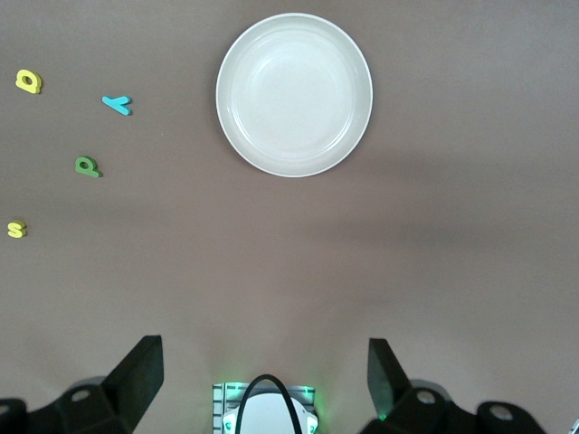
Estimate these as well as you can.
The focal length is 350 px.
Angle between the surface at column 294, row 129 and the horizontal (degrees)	1°
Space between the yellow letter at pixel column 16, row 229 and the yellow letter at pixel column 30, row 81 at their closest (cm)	19.5 cm
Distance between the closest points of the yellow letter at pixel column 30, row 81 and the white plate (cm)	22.4 cm
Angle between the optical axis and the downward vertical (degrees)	23°
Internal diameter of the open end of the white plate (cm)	18.7 cm
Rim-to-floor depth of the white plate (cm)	2.0 cm
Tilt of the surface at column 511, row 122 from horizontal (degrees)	0°
